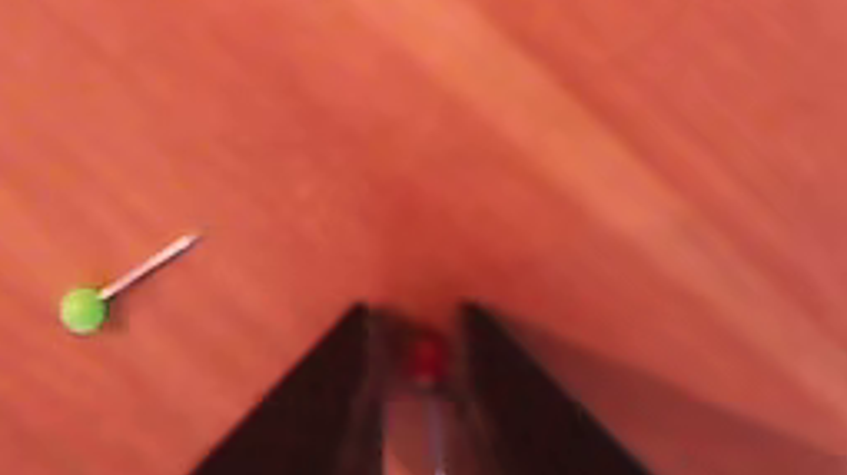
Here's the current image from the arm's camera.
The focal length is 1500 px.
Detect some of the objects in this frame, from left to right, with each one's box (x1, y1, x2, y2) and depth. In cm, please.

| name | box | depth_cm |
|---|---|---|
| teal ball-head pin | [60, 233, 199, 335] | 13.4 |
| green ball-head pin | [60, 286, 110, 335] | 13.4 |

